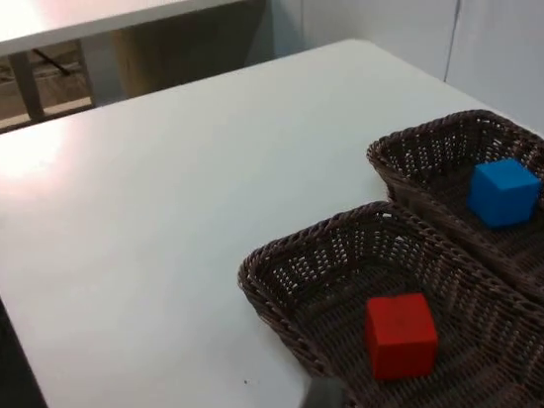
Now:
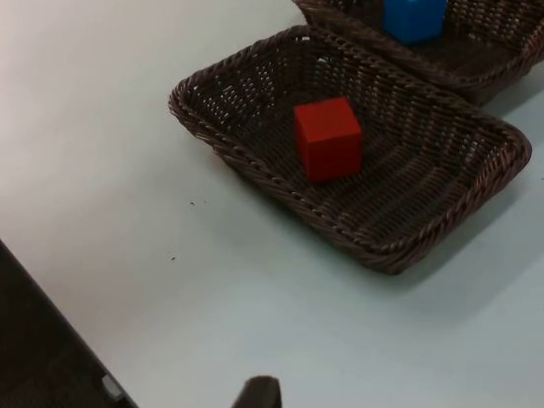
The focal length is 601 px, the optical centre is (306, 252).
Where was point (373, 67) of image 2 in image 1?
[455, 260]
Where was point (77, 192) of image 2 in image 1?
[130, 351]
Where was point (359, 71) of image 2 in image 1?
[439, 260]
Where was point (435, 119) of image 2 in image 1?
[520, 331]
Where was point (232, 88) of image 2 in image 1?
[305, 259]
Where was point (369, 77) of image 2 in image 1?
[450, 268]
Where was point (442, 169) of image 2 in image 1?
[523, 387]
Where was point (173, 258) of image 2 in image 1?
out of view
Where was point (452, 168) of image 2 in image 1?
[534, 389]
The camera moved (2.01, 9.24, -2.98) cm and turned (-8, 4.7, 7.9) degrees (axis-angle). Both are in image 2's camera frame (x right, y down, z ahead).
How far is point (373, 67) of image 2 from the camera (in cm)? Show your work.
In image 1: (455, 260)
Lens distortion: small
Without the rotation = (455, 260) rotated by (8, -4.7, -7.9) degrees = (399, 159)
Parallax in y = 159 - 67 = 92 px
Pixels from centre = 159 - 252 = -93 px
Depth = (focal length × move down - pixels from centre × move ahead) / parallax = (601 × 9.24 - (-93) × (-2.98)) / 92 = (5553.24 - 277.14) / 92 = 5276.1 / 92 = 57.3 cm
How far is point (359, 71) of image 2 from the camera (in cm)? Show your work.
In image 1: (439, 260)
Lens distortion: small
Without the rotation = (439, 260) rotated by (8, -4.7, -7.9) degrees = (383, 161)
Parallax in y = 161 - 71 = 90 px
Pixels from centre = 161 - 252 = -91 px
Depth = (focal length × move down - pixels from centre × move ahead) / parallax = (601 × 9.24 - (-91) × (-2.98)) / 90 = (5553.24 - 271.18) / 90 = 5282.06 / 90 = 58.7 cm
